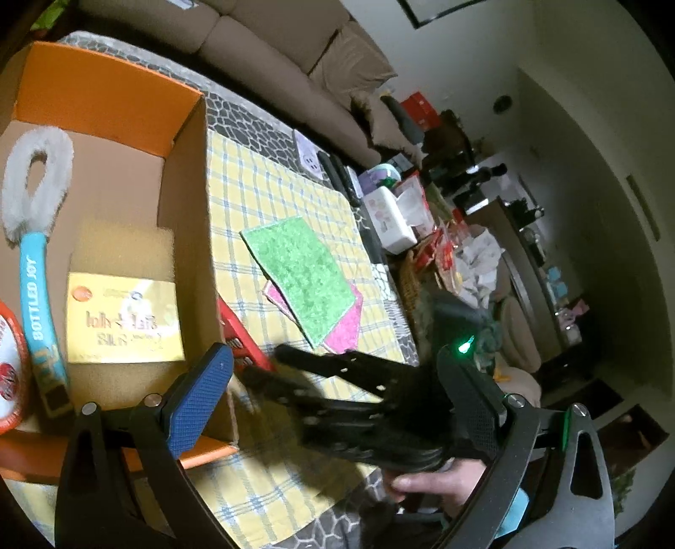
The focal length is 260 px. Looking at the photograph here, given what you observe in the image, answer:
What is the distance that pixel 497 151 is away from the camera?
3101 millimetres

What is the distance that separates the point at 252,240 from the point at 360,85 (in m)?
1.623

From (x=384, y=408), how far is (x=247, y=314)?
173 millimetres

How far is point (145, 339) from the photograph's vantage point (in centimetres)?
11.1

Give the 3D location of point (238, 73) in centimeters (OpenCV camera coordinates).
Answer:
(-35.3, -73.0, 70.2)

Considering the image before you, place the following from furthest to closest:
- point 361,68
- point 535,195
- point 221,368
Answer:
point 535,195 > point 361,68 > point 221,368

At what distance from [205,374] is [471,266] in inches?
68.34

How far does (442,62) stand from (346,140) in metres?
1.478

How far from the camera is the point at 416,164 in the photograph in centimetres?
163.3

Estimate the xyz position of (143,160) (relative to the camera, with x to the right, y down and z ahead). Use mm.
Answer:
(-210, -123, 209)

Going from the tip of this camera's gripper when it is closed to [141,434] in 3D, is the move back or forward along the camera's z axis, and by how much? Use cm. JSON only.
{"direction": "back", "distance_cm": 8.3}

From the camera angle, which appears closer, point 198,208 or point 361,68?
point 198,208

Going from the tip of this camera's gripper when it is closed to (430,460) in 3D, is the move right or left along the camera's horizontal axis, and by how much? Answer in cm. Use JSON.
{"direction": "right", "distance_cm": 5.7}

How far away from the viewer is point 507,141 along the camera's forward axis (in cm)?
290.0

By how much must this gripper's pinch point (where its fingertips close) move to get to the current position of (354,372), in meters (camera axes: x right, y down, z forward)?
(0.016, 0.048, 0.075)

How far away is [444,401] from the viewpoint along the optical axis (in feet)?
0.424

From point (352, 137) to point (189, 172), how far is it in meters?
1.270

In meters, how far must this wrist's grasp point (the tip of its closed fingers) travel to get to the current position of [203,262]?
0.090

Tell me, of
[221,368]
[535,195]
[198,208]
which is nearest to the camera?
[221,368]

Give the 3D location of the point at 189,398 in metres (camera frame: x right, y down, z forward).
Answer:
(-0.049, 0.043, 0.071)

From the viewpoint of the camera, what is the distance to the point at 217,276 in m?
0.248

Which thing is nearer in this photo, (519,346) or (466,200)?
(519,346)

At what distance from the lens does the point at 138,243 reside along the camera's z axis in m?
0.129

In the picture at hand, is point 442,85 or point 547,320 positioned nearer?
point 547,320

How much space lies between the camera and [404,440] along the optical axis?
115mm

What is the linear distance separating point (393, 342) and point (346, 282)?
0.550ft

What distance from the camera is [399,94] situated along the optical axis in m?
1.888
